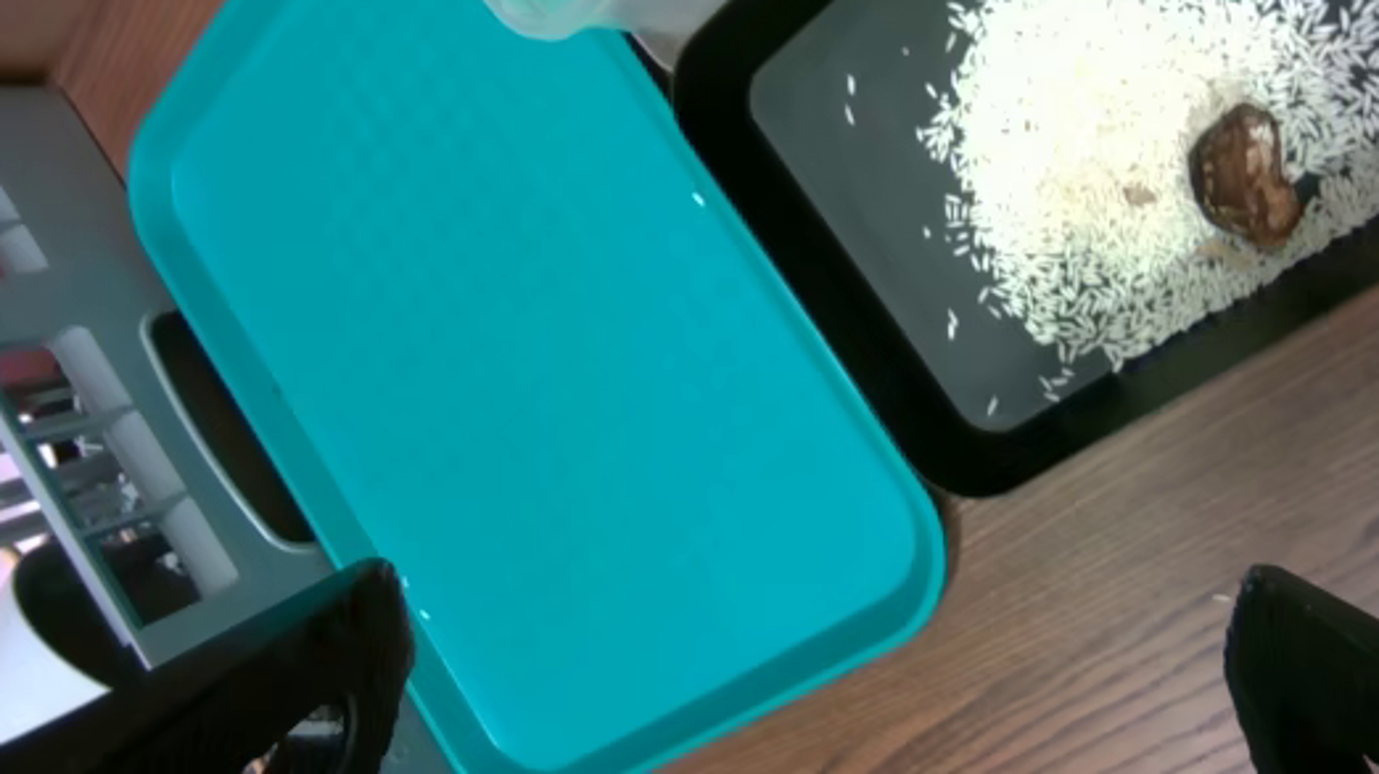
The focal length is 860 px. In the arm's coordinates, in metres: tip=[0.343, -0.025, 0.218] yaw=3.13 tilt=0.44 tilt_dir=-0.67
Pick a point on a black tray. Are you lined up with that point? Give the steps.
Black tray: at (976, 458)
Where the gripper would land: (1039, 297)
Gap right in the picture ≈ -0.018 m
Gap up in the picture ≈ -0.058 m
Picture right, in the arm's axes = (cos(yaw), sin(yaw)) = (cos(3.13), sin(3.13)) = (-1.000, 0.012)
Picture up, in the arm's axes = (-sin(yaw), cos(yaw)) = (-0.012, -1.000)
Move = gap right × picture right + gap up × picture up = -0.018 × (-1.000, 0.012) + (-0.058) × (-0.012, -1.000) = (0.019, 0.058) m
New position = tip + move = (0.343, -0.025) + (0.019, 0.058) = (0.362, 0.033) m
Length of the move = √(0.019² + 0.058²) = 0.061 m
Lined up (within 0.02 m)? 0.061 ≥ 0.02, so no
